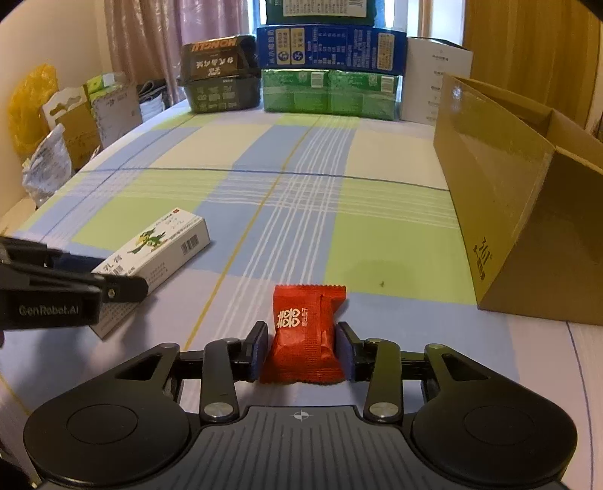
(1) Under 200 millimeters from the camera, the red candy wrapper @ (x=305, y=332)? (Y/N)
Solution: Y.
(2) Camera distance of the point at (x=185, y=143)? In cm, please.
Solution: 42.5 centimeters.
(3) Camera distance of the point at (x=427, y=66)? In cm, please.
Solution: 39.7 centimeters.
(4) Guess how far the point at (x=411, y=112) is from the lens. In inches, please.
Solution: 18.7 inches.
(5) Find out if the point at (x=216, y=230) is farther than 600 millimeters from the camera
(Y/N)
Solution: N.
